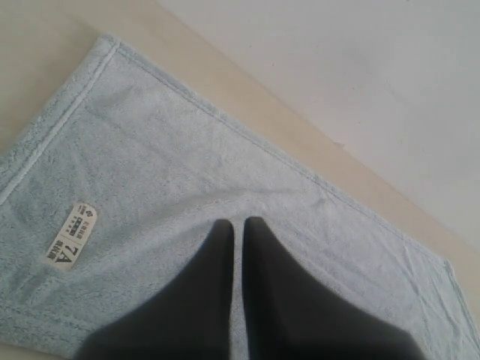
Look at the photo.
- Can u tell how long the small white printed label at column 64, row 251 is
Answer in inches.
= 2.3
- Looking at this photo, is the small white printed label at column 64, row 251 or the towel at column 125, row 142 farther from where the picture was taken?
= towel
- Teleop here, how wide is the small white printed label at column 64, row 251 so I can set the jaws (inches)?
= 0.8
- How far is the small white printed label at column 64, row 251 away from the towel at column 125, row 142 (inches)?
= 5.3
